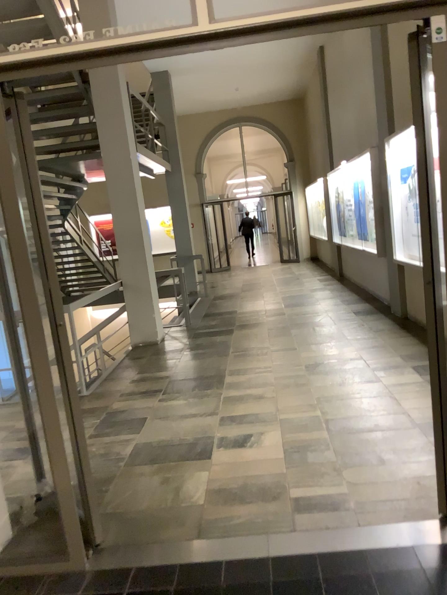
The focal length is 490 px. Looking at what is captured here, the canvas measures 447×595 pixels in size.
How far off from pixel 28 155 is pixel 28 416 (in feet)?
3.93

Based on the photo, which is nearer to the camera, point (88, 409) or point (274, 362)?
point (88, 409)

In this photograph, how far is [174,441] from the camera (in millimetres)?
3441

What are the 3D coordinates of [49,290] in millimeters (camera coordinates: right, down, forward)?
(-761, -23, 2143)

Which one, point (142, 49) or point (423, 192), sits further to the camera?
point (423, 192)

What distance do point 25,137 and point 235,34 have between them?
0.93 meters

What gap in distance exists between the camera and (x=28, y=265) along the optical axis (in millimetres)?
2055

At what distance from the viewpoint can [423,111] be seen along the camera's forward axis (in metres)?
1.91

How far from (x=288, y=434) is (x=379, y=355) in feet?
6.19

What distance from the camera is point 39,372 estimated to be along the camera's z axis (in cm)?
209

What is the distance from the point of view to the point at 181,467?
3057mm

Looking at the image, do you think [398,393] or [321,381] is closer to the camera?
[398,393]

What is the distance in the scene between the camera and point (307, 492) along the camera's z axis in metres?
2.59

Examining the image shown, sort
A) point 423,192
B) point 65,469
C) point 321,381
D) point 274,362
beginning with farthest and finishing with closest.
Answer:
point 274,362 → point 321,381 → point 65,469 → point 423,192

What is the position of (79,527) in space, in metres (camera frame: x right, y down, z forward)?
(-0.67, 1.07, 2.28)

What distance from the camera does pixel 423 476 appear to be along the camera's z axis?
2629 mm

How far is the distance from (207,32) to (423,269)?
1298 millimetres

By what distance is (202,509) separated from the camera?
2.57 metres

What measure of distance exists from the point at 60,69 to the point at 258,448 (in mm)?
2403

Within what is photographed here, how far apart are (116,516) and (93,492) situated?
0.96 feet

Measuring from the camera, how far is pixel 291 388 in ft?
13.8

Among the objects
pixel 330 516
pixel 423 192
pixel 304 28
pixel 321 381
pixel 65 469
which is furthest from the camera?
pixel 321 381

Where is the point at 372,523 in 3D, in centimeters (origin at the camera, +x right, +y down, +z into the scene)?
(68, 105, 229)
